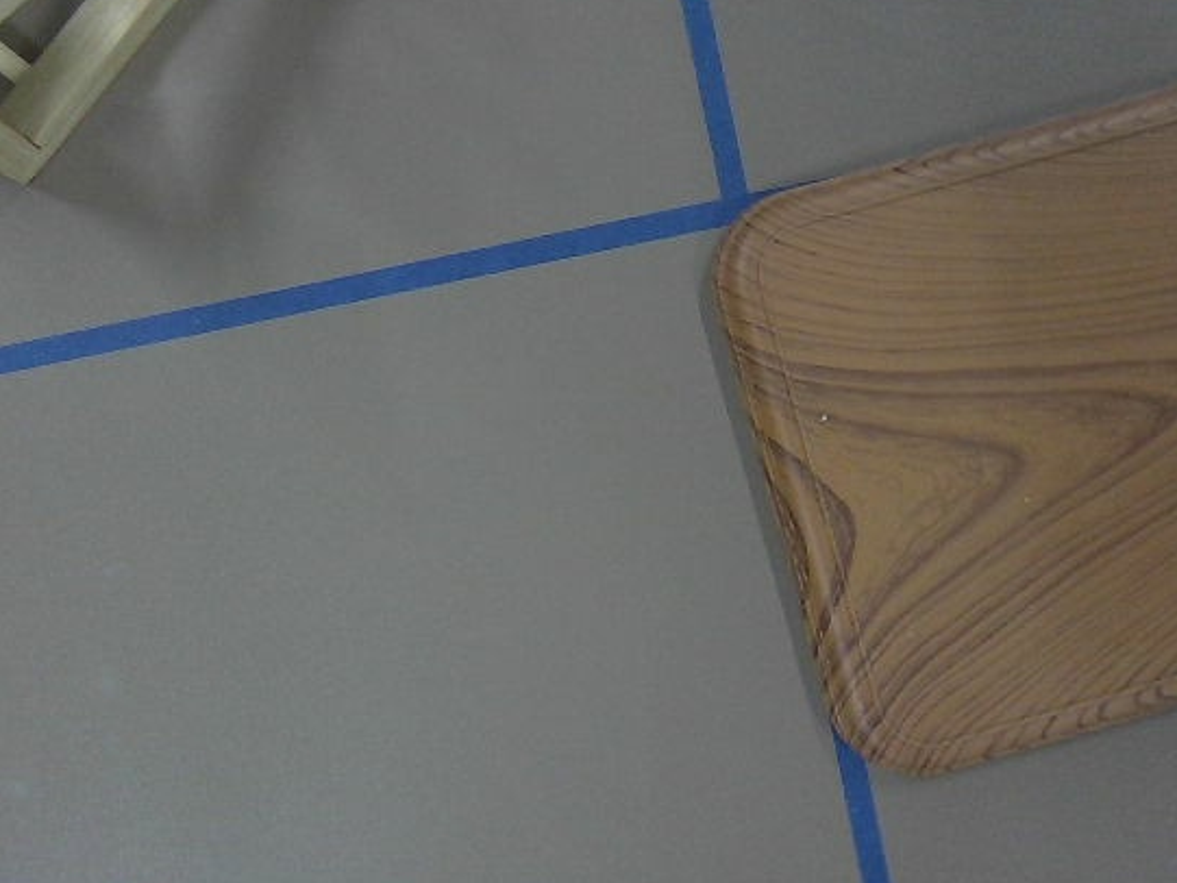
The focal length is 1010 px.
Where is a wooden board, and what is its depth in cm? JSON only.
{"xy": [951, 320], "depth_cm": 36.1}
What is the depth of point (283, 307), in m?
0.37
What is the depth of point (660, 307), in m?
0.37
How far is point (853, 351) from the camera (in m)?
0.36
